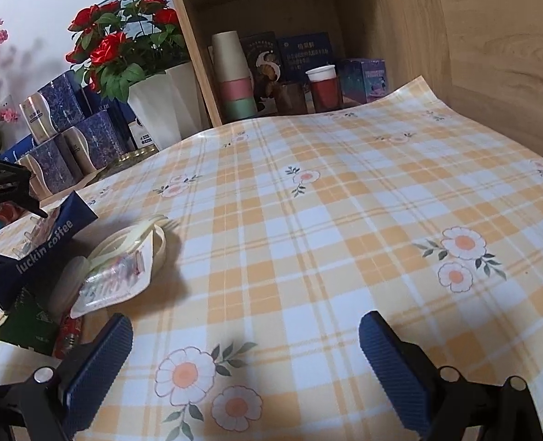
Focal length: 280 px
| the blue Luckin bag at [49, 246] observed depth | 20.5 centimetres |
| the bench at [339, 218] range from camera | 23.6 centimetres |
| farther one between the spot at pixel [183, 150] and the spot at pixel [435, 121] | The spot at pixel [183, 150] |
| the spot at pixel [131, 274] z-depth | 18.8 centimetres |
